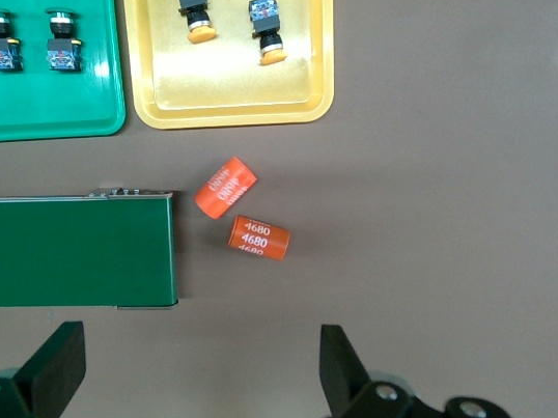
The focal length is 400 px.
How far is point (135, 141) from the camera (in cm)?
56.9
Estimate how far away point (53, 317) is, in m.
0.625
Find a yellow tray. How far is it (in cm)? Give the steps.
Position in the image: (211, 83)
Opposite edges: (127, 33), (332, 31)
Apparent size = √((332 - 127)² + (33 - 31)²) = 205 px
True size ≈ 26.4 cm
Depth = focal length × true size / apparent size = 400 × 26.4 / 205 = 51.5 cm
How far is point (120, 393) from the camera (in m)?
0.647
